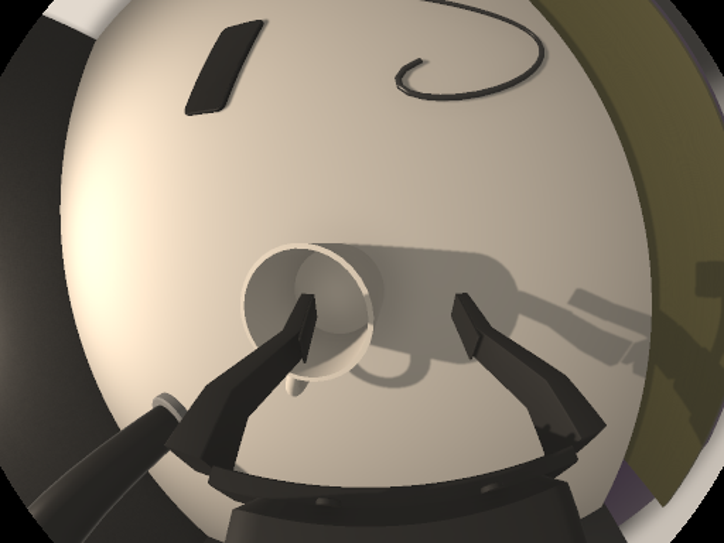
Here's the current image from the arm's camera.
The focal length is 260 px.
(1) Distance, the phone at (222,68) to the mug at (333,303), in millimetres?
Solution: 312
(2) Distance of the spot at pixel (79,321) relative to the spot at pixel (184,45), in millimetres?
Solution: 640
(3) Is the mug at (333,303) more distant from the camera than 400 mm? Return a boolean.
Solution: False
(4) What's the as-the-crow-flies distance from the spot at pixel (497,209) to the spot at pixel (324,149), in millimetres?
Solution: 162
